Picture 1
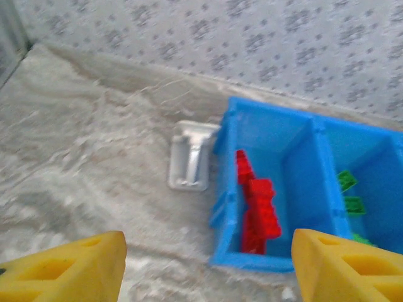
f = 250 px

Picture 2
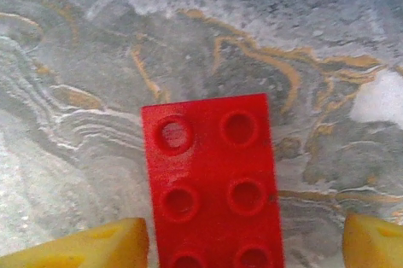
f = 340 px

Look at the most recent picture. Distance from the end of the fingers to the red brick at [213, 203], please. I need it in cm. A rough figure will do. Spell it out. two centimetres
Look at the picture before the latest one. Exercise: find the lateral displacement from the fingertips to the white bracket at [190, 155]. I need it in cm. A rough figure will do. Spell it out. left: three centimetres
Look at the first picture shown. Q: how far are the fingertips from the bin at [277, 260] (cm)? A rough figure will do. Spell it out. twenty-eight centimetres
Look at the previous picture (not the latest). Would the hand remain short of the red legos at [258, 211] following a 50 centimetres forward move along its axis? no
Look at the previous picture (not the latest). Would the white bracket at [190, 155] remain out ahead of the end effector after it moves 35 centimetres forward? no
